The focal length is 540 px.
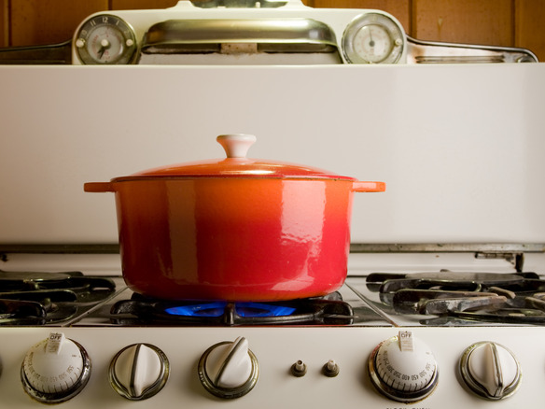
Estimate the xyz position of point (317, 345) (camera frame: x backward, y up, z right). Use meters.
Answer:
(-0.51, -0.13, 0.04)

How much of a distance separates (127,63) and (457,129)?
62cm

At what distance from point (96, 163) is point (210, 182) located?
0.48 m

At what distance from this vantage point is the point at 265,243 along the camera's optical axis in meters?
0.57

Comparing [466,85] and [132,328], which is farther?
[466,85]

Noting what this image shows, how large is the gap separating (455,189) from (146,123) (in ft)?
1.88

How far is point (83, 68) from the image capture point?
968mm

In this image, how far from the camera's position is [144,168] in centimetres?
97

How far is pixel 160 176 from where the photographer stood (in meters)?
0.57

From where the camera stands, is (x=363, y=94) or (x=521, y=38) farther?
(x=521, y=38)

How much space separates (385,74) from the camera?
99cm

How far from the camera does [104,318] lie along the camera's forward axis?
1.85 feet

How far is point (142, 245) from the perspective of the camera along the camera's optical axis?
59 centimetres

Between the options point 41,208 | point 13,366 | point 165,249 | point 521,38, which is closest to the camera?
point 13,366

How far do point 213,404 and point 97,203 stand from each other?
58 cm

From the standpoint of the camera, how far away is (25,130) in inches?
37.9

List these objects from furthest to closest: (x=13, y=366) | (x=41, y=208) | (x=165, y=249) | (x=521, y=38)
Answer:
(x=521, y=38) → (x=41, y=208) → (x=165, y=249) → (x=13, y=366)

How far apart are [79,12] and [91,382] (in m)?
0.89

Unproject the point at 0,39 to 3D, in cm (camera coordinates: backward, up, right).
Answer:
(-111, 35, -58)

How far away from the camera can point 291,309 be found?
65 cm

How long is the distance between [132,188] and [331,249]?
235 millimetres

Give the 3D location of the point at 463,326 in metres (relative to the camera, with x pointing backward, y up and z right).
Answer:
(-0.54, -0.12, 0.18)

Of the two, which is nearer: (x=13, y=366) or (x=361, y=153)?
(x=13, y=366)
